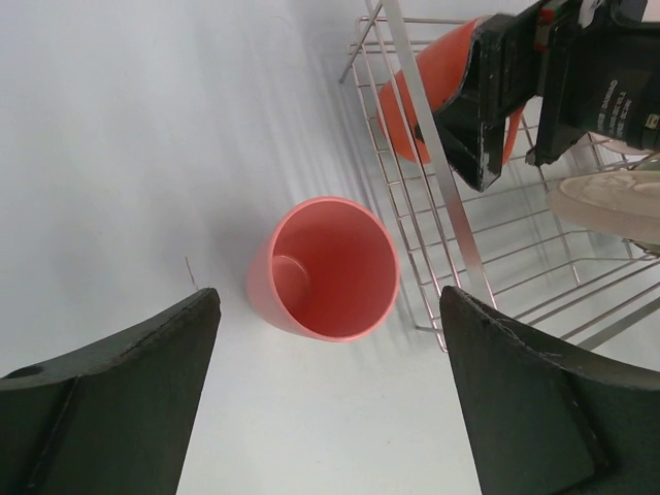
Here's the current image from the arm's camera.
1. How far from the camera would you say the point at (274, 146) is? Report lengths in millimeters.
Its depth is about 328 mm.
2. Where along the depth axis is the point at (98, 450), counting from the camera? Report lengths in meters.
Roughly 0.074 m.
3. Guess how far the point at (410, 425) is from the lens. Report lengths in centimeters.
33.4 cm from the camera.
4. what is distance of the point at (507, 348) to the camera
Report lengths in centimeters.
I'd say 9.2 cm.
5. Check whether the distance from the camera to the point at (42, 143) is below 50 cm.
Yes
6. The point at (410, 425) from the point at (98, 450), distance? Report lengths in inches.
Roughly 11.9 in in a straight line.
